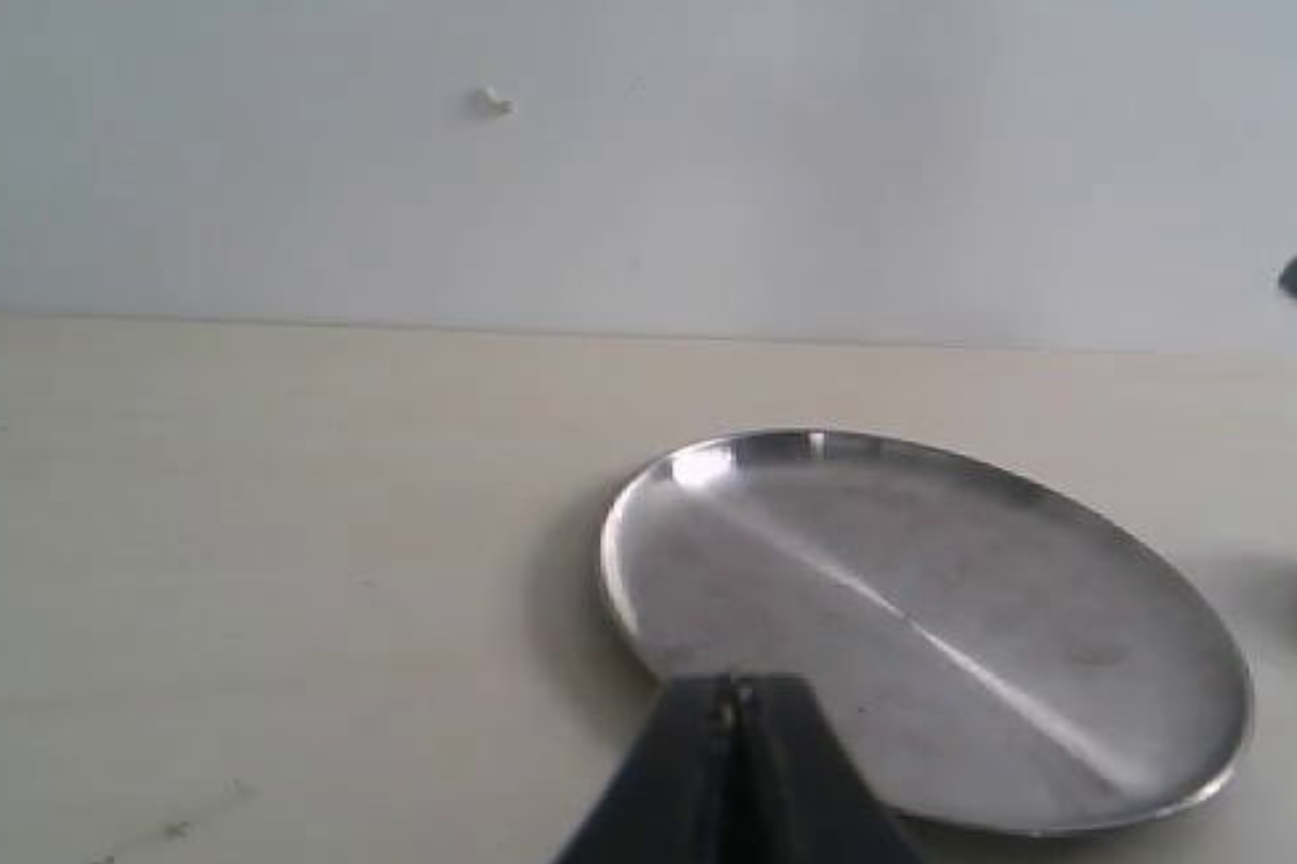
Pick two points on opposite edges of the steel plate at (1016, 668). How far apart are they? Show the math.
Real size ≈ 26.0 cm
Opposite edges: (634, 479), (1226, 775)
Size in the image = √((1226 − 634)² + (775 − 479)²) = 662 px
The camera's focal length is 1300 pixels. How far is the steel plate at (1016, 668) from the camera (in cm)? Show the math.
Distance = focal length × real size ÷ size in the image = 1300 × 26.0 ÷ 662 = 51.1 cm
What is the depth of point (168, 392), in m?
0.587
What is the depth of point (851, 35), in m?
0.684
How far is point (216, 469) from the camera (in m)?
0.538
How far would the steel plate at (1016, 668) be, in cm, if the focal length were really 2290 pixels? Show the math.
Distance = focal length × real size ÷ size in the image = 2290 × 26.0 ÷ 662 = 89.9 cm
